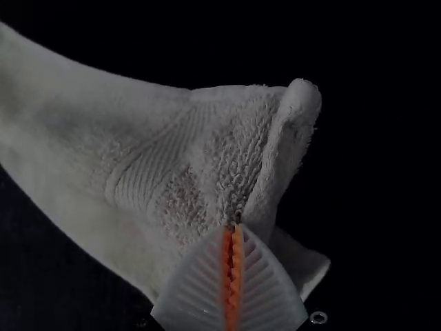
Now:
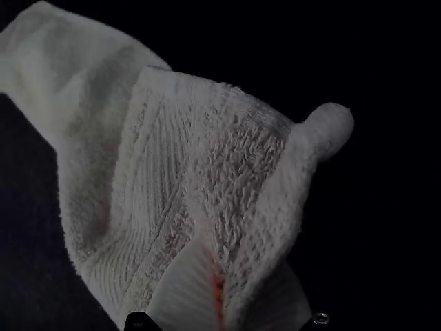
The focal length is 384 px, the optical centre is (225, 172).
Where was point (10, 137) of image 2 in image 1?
out of view
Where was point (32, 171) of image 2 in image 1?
[7, 214]
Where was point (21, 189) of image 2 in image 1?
out of view
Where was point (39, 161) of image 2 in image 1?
[14, 205]
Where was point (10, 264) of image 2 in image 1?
out of view
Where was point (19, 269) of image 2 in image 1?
out of view
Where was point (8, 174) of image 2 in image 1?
out of view
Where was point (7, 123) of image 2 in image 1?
out of view
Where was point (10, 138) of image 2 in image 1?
out of view
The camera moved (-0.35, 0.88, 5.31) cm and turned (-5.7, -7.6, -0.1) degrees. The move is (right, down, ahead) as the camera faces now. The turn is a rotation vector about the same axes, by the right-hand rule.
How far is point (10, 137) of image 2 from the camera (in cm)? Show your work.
Same point in image 1: out of view, so can't triangulate
Estimated depth ≈ 31.1 cm
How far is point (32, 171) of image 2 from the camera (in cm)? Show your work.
Same point in image 1: (7, 214)
Lens distortion: too large to triangulate
Estimated depth ≈ 29.1 cm
